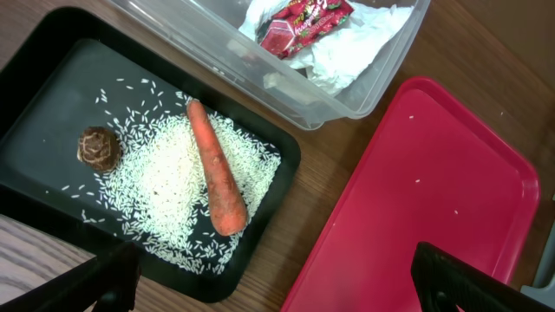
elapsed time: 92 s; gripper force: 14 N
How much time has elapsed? 92 s
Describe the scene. A black tray on a wooden surface holds a pile of white rice, a carrot and a small round brown item. Above it is a clear plastic container with crumpled white tissue and a red wrapper, and to the right is an empty red tray. Dark gripper fingers show at the bottom edge.
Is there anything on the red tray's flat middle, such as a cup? No, it's empty.
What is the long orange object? A carrot
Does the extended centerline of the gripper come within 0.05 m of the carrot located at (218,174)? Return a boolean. false
